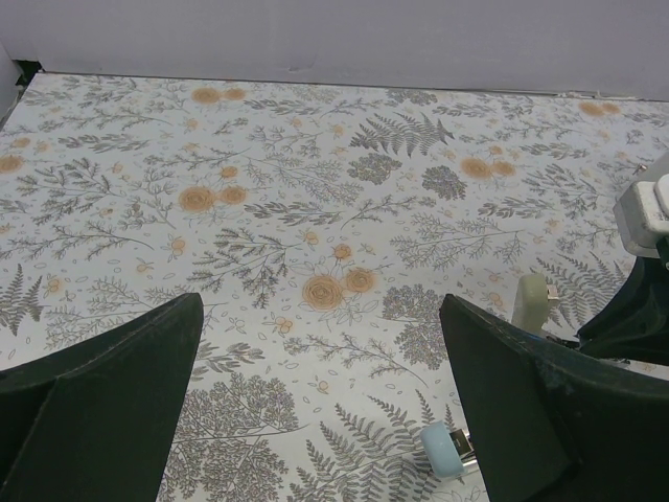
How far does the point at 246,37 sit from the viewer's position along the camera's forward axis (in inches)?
23.32

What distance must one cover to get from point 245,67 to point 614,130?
0.583 meters

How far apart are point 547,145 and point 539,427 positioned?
0.610 m

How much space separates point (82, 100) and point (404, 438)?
1.873 ft

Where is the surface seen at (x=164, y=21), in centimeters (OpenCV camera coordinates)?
(-22.5, -32.4, 56.4)

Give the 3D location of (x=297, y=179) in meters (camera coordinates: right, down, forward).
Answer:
(-0.035, -0.091, 0.496)

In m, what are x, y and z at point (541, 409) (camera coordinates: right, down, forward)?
(0.044, 0.031, 0.083)

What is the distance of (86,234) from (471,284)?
0.403 meters

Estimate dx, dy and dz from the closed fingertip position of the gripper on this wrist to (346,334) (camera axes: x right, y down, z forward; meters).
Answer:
(0.020, 0.056, 0.232)

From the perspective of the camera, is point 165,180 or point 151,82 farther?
point 151,82

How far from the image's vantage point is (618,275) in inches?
18.05

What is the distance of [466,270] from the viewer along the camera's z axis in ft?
1.444

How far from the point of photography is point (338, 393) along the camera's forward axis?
0.347 meters

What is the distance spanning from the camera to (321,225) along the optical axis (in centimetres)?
45.7

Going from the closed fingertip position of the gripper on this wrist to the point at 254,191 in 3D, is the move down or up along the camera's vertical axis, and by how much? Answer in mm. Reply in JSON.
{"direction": "up", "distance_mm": 91}

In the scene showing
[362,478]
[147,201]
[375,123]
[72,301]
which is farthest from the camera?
[375,123]

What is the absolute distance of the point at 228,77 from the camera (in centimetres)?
63.4

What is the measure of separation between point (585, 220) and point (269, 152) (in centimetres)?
40.6

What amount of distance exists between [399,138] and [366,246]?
7.89 inches

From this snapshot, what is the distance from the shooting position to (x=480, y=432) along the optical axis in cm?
11.5

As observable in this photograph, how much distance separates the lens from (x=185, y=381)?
132 mm

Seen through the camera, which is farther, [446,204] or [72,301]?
[446,204]

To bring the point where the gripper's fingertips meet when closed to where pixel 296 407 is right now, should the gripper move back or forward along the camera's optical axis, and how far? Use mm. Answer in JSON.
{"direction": "forward", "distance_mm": 188}

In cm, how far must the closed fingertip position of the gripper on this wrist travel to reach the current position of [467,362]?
5.3

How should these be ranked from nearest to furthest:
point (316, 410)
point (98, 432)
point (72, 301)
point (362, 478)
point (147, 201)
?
1. point (98, 432)
2. point (362, 478)
3. point (316, 410)
4. point (72, 301)
5. point (147, 201)

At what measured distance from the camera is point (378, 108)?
0.603 metres

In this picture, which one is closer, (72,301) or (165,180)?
(72,301)
